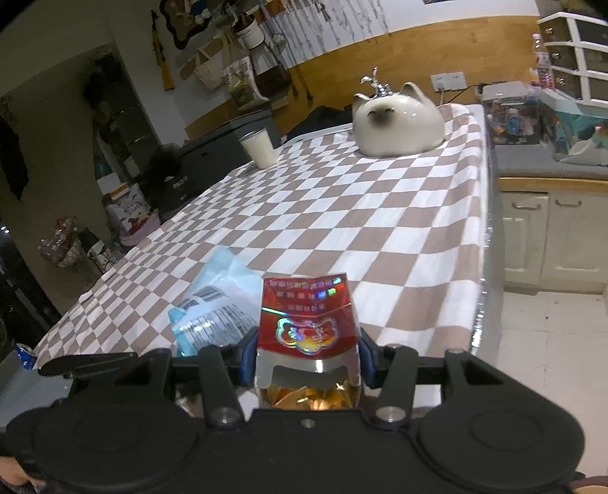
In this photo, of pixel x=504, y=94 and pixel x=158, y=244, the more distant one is pixel x=504, y=94.
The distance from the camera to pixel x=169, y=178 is 189.4cm.
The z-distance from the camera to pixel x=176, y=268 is 41.2cm.
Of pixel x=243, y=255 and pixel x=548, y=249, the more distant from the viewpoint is pixel x=548, y=249.
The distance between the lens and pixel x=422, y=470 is 3.8cm.
